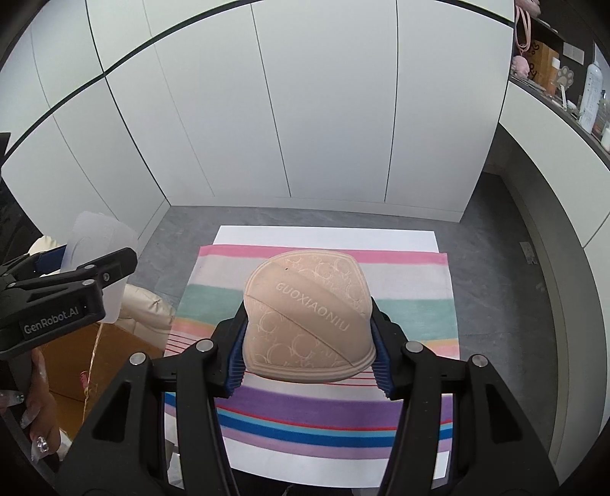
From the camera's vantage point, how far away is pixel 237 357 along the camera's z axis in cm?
7.9

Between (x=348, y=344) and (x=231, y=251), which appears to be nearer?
(x=348, y=344)

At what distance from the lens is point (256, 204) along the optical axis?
1.277 meters

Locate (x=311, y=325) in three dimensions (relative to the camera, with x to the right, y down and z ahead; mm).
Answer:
(2, 34, 90)

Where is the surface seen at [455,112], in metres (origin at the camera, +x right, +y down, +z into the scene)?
(0.554, -0.477, 0.646)

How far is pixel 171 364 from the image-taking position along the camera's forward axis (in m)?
0.066

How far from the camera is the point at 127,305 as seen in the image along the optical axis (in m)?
0.416

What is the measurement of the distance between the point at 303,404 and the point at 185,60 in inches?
45.62

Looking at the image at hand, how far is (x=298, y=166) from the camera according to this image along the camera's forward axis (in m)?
1.023

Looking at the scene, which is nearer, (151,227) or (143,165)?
(143,165)

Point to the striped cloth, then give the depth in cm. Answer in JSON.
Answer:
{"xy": [412, 317], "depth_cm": 39.7}

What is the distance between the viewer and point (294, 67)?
2.166ft

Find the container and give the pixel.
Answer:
(99, 243)

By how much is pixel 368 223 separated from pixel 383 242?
0.647 m

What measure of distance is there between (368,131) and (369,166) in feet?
0.565

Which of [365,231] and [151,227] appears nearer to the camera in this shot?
[365,231]

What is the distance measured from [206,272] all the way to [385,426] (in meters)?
0.490

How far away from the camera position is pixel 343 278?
0.106m

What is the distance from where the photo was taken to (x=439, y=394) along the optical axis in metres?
0.049

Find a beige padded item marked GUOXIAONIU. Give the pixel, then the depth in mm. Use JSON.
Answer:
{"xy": [309, 321], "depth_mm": 91}
